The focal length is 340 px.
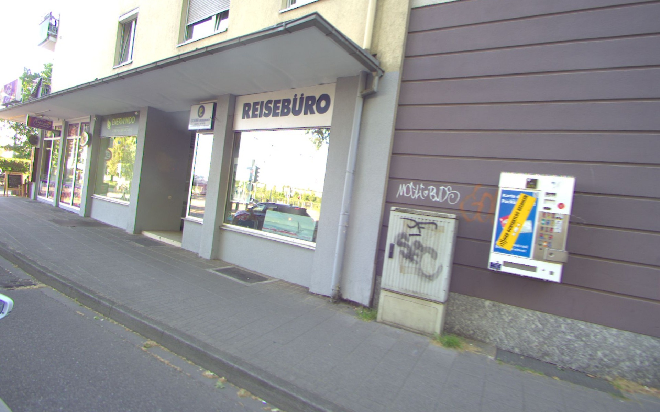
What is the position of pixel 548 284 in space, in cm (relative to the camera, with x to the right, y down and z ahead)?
(231, 71, 361)

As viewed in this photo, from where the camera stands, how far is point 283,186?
10.6 meters

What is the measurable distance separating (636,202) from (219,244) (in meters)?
6.24

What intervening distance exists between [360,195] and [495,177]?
167cm

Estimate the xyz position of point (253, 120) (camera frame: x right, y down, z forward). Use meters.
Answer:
(-1.45, -1.70, 6.32)

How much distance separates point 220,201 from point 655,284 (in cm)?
635

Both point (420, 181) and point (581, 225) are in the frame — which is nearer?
point (581, 225)

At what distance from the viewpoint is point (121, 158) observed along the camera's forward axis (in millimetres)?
11071

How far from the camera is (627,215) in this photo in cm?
335

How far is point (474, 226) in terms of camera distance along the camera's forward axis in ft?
13.1

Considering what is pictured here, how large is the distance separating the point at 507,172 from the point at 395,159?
138 centimetres

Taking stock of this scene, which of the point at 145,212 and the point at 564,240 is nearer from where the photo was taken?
the point at 564,240

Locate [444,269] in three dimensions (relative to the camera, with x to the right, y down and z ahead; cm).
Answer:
(127, 58, 382)

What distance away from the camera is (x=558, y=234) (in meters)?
3.37

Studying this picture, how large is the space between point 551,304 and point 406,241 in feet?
5.32

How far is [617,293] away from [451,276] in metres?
1.55

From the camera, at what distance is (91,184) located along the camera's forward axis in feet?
35.4

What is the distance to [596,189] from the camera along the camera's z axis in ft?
11.3

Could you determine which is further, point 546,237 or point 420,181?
point 420,181

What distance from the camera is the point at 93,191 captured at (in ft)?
35.7

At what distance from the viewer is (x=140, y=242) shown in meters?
7.76
